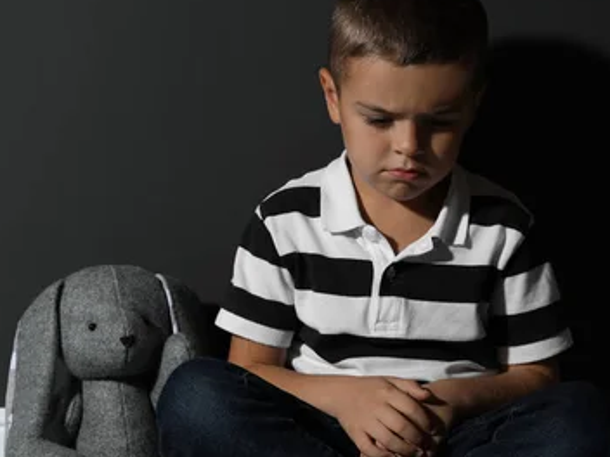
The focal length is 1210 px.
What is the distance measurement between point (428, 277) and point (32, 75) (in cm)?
57

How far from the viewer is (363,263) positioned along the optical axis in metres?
1.38

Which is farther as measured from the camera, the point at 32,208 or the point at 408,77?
the point at 32,208

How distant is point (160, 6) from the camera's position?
1.53 metres

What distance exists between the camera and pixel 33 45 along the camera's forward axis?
1532 millimetres

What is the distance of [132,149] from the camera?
155 cm

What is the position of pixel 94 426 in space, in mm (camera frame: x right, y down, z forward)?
(-253, 238, 1442)

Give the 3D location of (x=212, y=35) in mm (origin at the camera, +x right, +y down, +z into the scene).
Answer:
(-117, -244, 1535)

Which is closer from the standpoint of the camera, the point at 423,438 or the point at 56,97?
the point at 423,438

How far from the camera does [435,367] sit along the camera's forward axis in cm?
138

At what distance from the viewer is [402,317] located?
4.48ft

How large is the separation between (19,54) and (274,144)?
342mm

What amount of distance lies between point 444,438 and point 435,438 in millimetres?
22

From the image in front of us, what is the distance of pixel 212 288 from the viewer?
5.17 feet

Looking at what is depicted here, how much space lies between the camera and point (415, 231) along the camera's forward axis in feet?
4.58

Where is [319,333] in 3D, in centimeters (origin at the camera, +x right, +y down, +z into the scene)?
(2, 12, 140)

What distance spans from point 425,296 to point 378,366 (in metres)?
0.10

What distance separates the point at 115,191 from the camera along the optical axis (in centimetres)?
155

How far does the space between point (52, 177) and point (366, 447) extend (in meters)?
0.56

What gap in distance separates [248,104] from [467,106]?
352 mm

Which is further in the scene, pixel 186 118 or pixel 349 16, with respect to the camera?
pixel 186 118
